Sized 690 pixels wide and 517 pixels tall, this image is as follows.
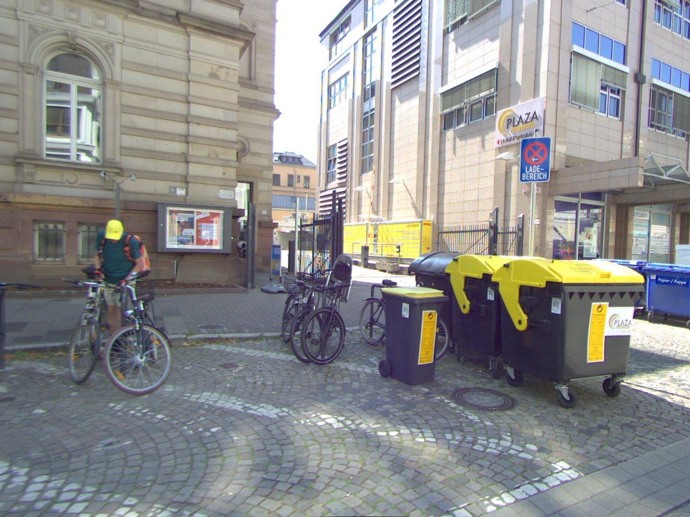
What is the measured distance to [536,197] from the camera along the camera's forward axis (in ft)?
51.8

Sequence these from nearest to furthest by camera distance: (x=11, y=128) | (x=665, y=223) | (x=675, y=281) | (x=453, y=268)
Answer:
(x=453, y=268), (x=675, y=281), (x=11, y=128), (x=665, y=223)

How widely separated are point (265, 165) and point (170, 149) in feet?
22.6

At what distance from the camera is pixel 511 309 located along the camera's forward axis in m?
4.60

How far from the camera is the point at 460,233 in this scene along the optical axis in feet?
62.0

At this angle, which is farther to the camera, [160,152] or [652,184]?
[652,184]

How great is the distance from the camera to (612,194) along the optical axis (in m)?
17.4

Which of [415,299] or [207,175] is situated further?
[207,175]

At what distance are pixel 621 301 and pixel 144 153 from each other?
34.9ft

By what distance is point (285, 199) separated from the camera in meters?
68.2

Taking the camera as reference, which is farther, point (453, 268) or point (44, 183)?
point (44, 183)

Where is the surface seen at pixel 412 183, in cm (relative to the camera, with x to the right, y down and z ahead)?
(357, -378, 2212)

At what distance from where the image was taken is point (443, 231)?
1991 cm

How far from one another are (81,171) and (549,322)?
34.7ft

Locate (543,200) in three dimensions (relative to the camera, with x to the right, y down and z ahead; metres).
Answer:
(7.55, -2.14, 15.81)

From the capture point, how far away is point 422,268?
6.59m

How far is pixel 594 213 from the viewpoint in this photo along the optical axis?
18056mm

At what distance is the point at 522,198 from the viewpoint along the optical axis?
15.7 metres

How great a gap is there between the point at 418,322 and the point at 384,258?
16435mm

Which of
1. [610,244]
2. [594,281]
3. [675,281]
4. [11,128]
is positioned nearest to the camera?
[594,281]

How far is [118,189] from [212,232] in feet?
7.63

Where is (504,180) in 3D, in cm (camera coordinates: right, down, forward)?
(630, -296, 1649)

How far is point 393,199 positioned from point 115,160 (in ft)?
50.9
